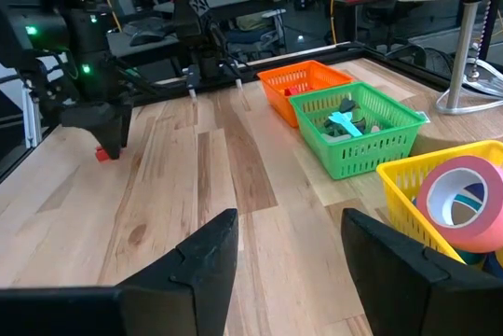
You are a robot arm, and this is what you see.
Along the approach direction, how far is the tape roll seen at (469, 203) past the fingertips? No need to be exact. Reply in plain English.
Measured along the approach axis, the fingertips are short of the tape roll seen at (469, 203) by 115 mm.
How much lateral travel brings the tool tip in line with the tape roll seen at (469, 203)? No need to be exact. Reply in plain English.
In the left-right direction, the tape roll seen at (469, 203) is displaced from the claw by 149 mm to the right.
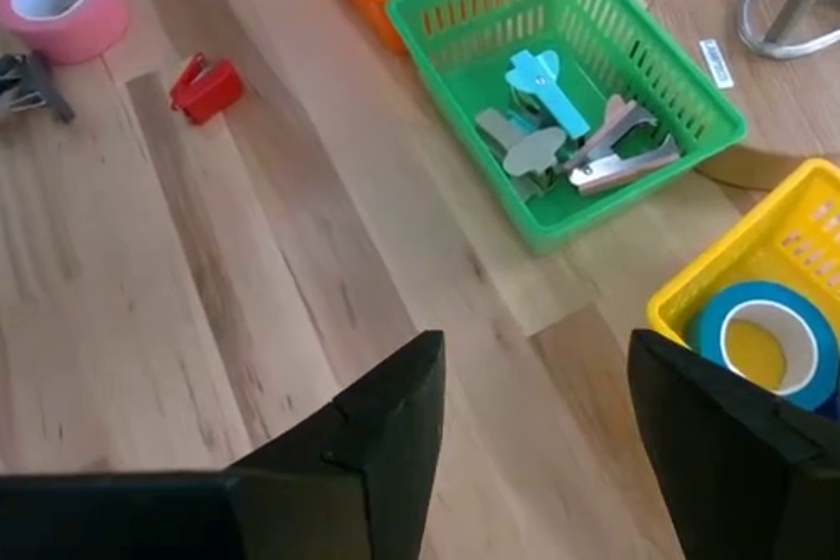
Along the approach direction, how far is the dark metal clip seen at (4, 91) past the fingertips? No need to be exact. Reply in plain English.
Measured along the approach axis, the fingertips are short of the dark metal clip seen at (4, 91) by 222 mm.
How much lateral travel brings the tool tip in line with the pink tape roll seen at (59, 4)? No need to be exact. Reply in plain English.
In the left-right direction, the pink tape roll seen at (59, 4) is displaced from the claw by 276 mm to the left.
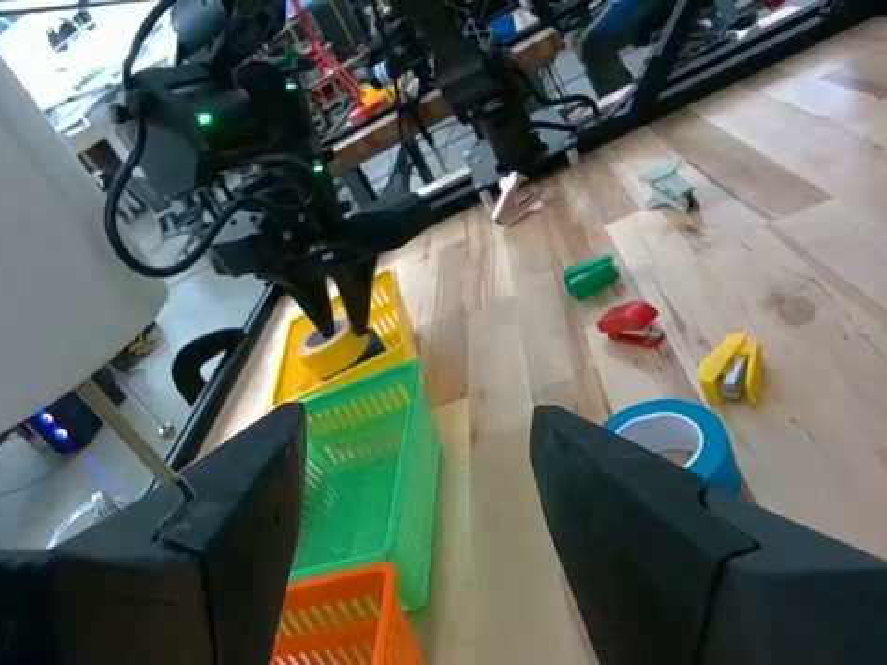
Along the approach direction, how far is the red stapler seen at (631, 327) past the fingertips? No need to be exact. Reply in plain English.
Measured along the approach axis, the fingertips are short of the red stapler seen at (631, 327) by 253 mm.
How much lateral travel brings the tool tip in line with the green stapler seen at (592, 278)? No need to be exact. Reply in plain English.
In the left-right direction, the green stapler seen at (592, 278) is displaced from the claw by 150 mm to the right.
